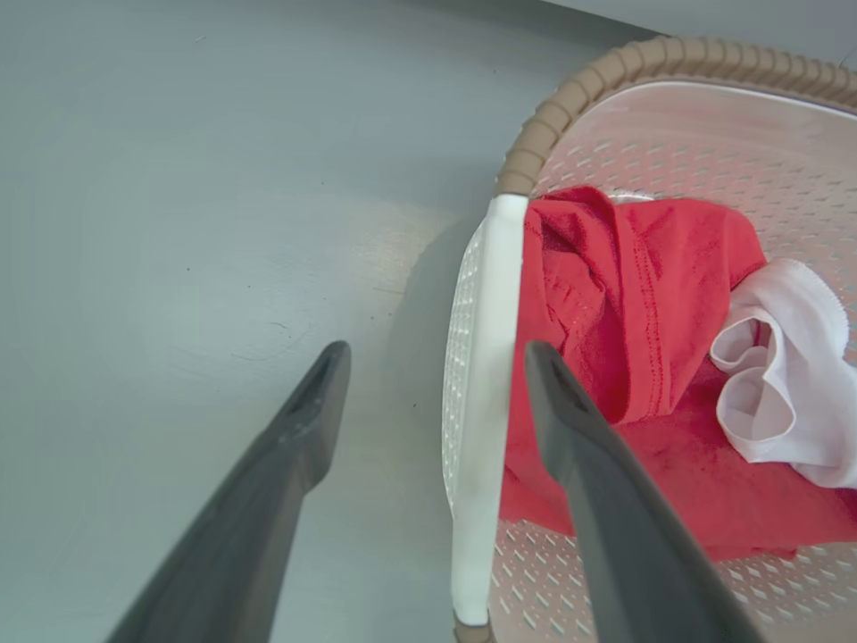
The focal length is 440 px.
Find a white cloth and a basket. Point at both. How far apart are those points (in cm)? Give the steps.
White cloth: at (805, 409), depth ≈ 20.2 cm
Basket: at (742, 126), depth ≈ 16.7 cm
Gap across the image ≈ 13.0 cm
Depth gap = 20.2 − 16.7 = 3.5 cm
Distance = √(gap across the image² + depth gap²) = √(13.0² + 3.5²) = 13.5 cm
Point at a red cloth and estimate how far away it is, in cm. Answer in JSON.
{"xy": [635, 266], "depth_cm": 19.6}
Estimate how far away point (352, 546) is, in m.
0.23
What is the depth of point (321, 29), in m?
0.23
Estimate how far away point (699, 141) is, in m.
0.18
